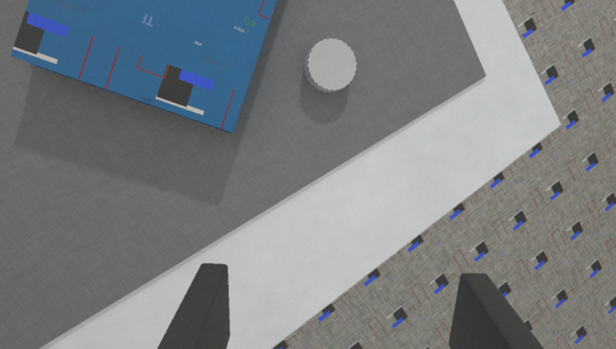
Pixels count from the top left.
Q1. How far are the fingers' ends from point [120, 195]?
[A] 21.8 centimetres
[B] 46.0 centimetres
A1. A

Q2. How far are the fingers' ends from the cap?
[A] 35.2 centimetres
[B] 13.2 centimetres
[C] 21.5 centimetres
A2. C

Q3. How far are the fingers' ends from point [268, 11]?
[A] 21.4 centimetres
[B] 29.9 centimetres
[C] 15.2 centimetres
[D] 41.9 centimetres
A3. A

